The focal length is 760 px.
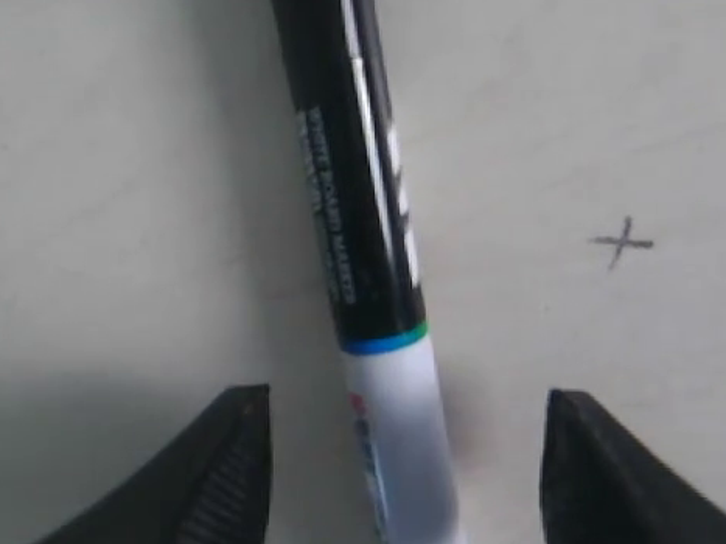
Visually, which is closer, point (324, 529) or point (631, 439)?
point (631, 439)

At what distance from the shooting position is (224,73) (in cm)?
12.4

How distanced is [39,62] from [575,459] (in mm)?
103

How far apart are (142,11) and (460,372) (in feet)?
0.261

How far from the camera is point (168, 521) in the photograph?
8.0cm

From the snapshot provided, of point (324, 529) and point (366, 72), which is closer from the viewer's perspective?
point (366, 72)

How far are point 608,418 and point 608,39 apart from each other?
58 millimetres

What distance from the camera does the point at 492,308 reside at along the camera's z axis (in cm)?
13.0

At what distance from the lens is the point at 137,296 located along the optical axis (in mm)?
136

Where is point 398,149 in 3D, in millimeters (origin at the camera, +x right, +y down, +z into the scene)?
(6, -19, 118)

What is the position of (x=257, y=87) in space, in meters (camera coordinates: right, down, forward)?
(-0.017, -0.030, 0.124)

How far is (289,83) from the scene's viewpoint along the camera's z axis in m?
0.113

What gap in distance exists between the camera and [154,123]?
0.128 meters

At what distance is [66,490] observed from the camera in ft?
0.486

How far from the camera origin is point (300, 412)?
0.139 m

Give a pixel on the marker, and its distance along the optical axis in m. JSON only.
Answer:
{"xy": [376, 292], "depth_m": 0.116}

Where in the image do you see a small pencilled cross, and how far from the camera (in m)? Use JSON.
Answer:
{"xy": [624, 241], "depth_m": 0.125}

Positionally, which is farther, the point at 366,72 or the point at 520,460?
the point at 520,460

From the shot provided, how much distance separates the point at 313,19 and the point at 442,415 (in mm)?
66
